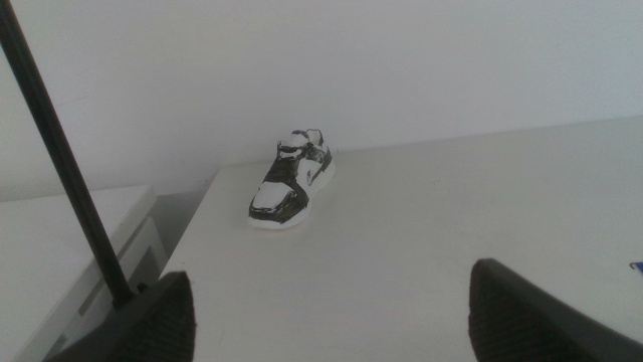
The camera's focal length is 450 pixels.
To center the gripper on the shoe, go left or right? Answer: left
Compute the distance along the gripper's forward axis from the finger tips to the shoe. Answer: 38.7 cm
